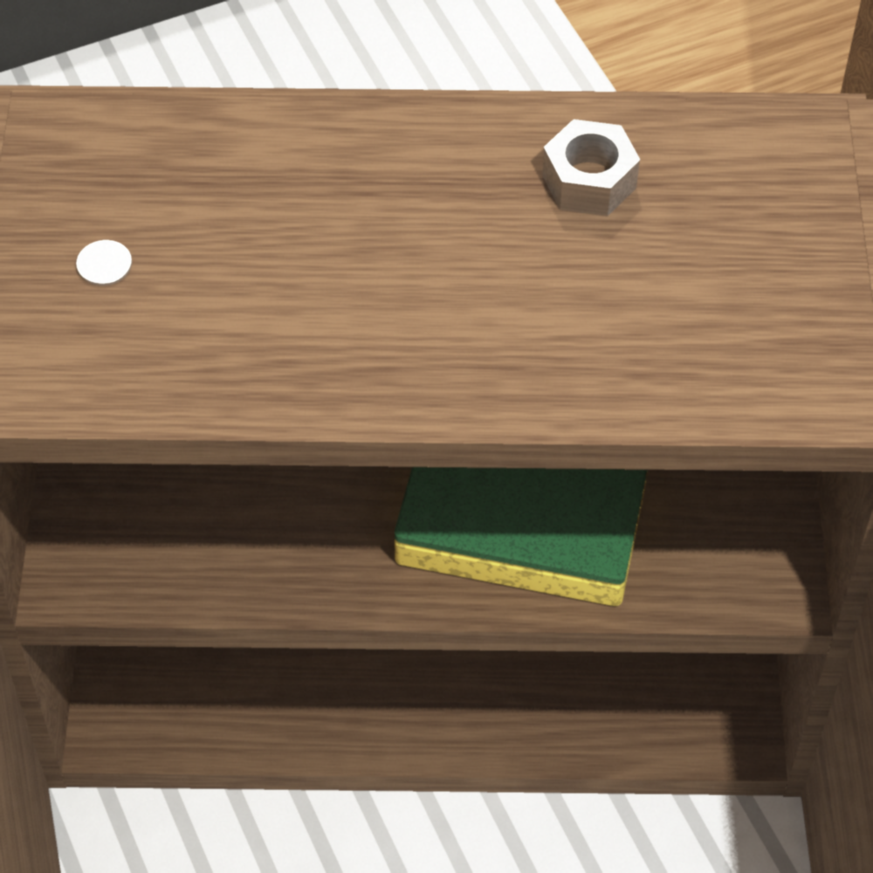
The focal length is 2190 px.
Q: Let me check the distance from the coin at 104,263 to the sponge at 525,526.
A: 8.0 inches
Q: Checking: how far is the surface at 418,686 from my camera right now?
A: 40.9 inches
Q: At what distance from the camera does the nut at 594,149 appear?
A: 33.6 inches
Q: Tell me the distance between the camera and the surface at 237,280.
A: 32.6 inches
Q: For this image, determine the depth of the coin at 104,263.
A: 32.6 inches
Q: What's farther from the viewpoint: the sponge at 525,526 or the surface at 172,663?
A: the surface at 172,663
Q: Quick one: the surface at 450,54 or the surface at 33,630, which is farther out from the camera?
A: the surface at 450,54
